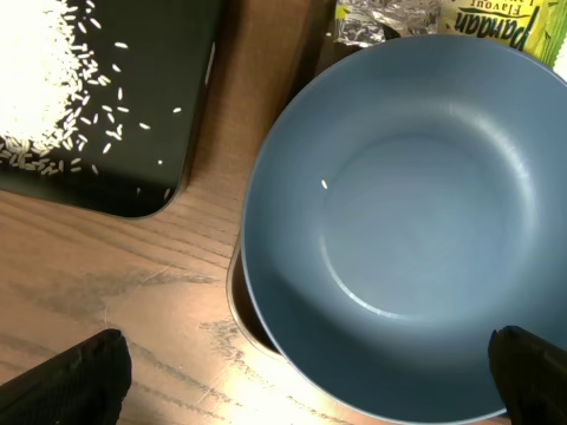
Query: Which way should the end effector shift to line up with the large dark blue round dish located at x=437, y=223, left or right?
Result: Right
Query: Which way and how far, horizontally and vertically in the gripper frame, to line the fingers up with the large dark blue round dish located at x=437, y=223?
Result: Right 0.082 meters and down 0.040 meters
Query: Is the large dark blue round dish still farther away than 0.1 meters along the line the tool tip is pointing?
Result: Yes
